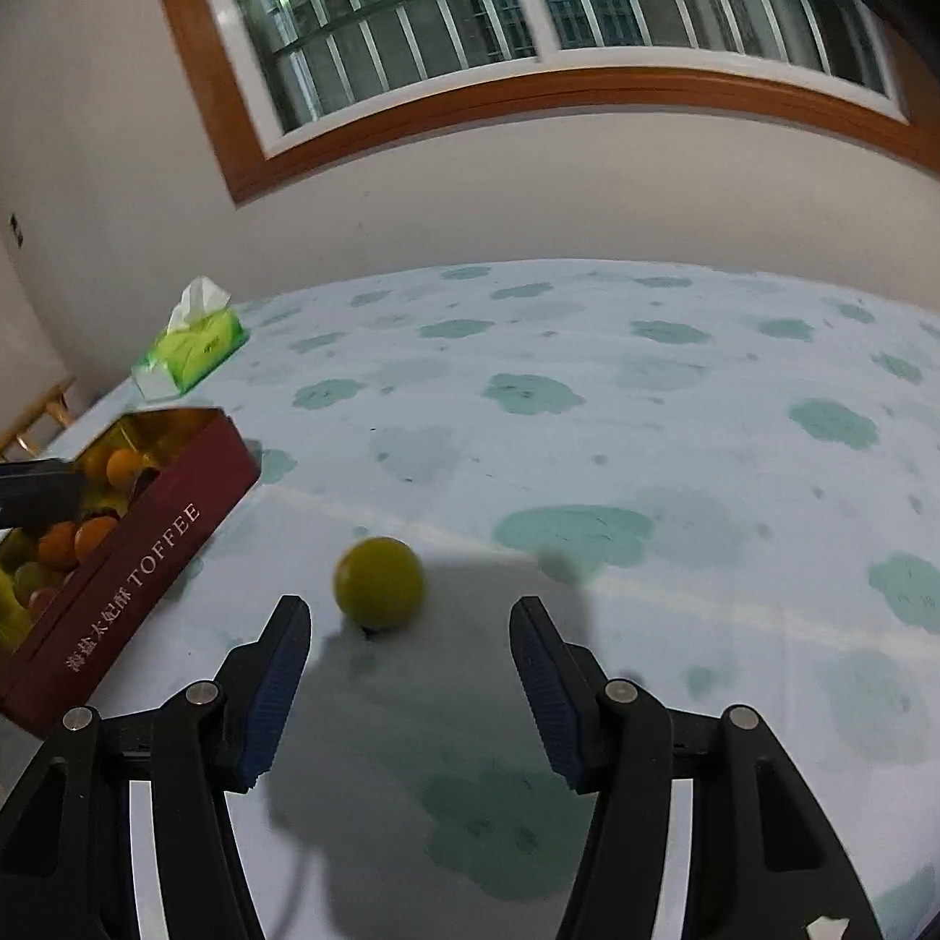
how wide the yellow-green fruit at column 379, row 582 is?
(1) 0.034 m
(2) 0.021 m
(1) 0.034 m

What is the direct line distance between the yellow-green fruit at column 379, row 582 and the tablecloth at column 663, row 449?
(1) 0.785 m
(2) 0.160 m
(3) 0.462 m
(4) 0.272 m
(2) 0.160 m

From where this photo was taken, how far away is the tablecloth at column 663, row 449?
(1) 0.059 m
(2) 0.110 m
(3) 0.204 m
(3) 0.204 m

